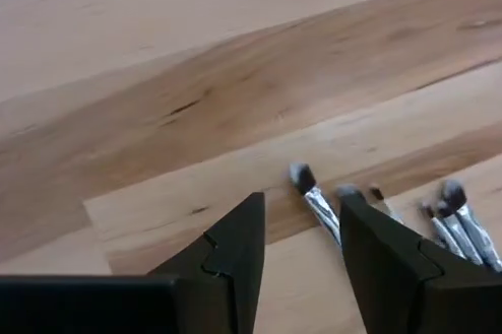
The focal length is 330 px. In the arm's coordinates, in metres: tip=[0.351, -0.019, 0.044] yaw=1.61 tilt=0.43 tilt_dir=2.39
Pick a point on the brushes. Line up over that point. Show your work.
Brushes: pixel (314, 201)
Going straight down, the gripper lands at: (268, 194)
Offset right in the image ≈ 0.020 m
Offset up in the image ≈ -0.004 m
Image right, in the arm's axes = (cos(yaw), sin(yaw)) = (cos(1.61), sin(1.61)) = (-0.039, 0.999)
Image up, in the arm's axes = (-sin(yaw), cos(yaw)) = (-0.999, -0.039)
Move = offset right × image right + offset up × image up = 0.020 × (-0.039, 0.999) + (-0.004) × (-0.999, -0.039) = (0.003, 0.020) m
New position = tip + move = (0.351, -0.019) + (0.003, 0.020) = (0.354, 0.001) m
Length of the move = √(0.003² + 0.020²) = 0.02022 m
Lined up to begin with (within 0.02 m)? 0.02022 ≥ 0.02, so no
